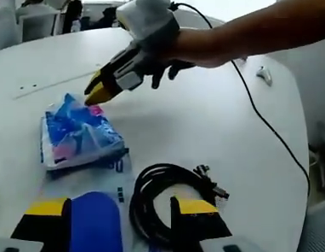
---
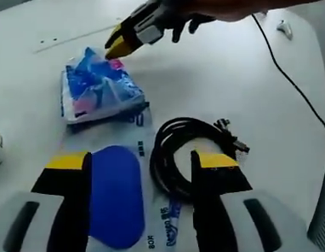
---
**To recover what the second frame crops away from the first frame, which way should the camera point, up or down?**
up

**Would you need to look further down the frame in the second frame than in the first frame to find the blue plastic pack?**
no

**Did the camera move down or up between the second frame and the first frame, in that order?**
up

